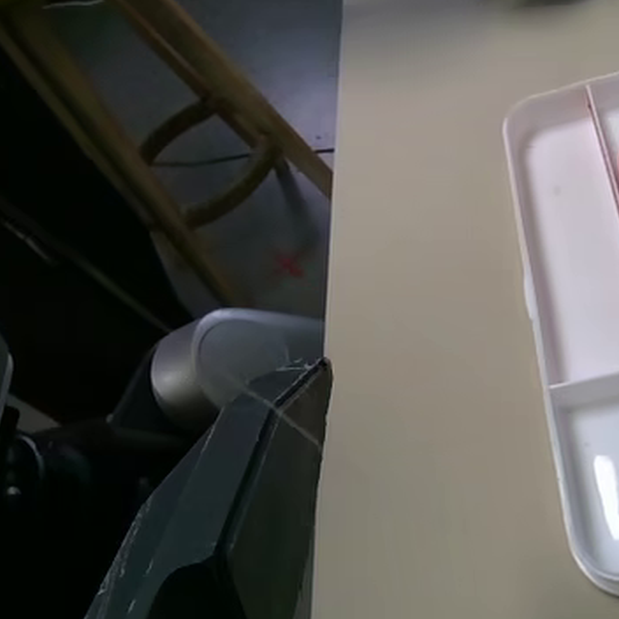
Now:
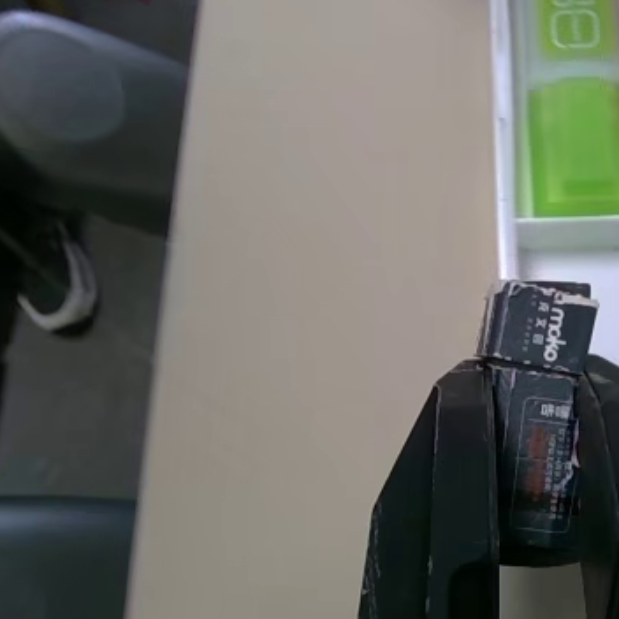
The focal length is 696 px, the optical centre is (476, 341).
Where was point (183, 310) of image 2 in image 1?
[331, 492]
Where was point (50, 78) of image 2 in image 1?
[235, 351]
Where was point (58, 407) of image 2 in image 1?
out of view
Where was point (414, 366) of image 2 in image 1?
[495, 507]
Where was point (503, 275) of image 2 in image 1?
[552, 428]
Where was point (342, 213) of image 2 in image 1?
[433, 405]
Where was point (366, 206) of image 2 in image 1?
[450, 397]
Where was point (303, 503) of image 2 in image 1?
out of view
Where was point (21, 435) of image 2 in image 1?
out of view
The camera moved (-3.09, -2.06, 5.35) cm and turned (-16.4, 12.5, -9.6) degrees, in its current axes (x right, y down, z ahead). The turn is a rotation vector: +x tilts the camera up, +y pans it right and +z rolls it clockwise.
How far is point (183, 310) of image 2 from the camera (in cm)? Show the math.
Match in image 1: (331, 492)
Lens distortion: small
Corrected for the turn = (331, 492) rotated by (16.4, -12.5, 9.6) degrees = (158, 253)
Shift in y = 253 - 310 = -57 px
Pixels from centre = 253 - 341 = -88 px
Depth = (focal length · move down - pixels from centre · move ahead) / shift = (696 · (-2.06) - (-88) · 5.35) / (-57) = (-1433.76 - (-470.8)) / (-57) = -962.96 / (-57) = 16.9 cm
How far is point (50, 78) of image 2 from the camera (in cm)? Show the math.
Match in image 1: (235, 351)
Lens distortion: small
Corrected for the turn = (235, 351) rotated by (16.4, -12.5, 9.6) degrees = (50, 74)
Shift in y = 74 - 78 = -4 px, too small to triangulate
Depth by eye ≈ 32.1 cm
